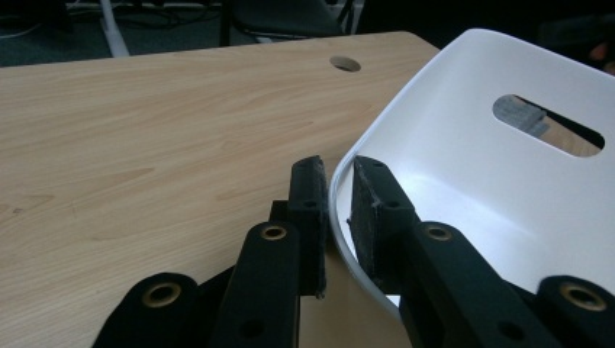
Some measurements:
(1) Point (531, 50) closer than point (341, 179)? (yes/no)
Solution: No.
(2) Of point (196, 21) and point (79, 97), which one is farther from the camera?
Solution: Point (196, 21), I'd say.
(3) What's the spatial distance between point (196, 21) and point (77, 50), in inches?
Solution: Roughly 26.7 inches in a straight line.
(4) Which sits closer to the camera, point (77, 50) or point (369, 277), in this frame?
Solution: Point (369, 277), it seems.
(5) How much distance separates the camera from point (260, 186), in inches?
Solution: I'd estimate 11.1 inches.
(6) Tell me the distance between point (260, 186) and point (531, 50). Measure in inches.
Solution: approx 9.3 inches
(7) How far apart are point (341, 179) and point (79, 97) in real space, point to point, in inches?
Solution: Straight line: 12.4 inches.
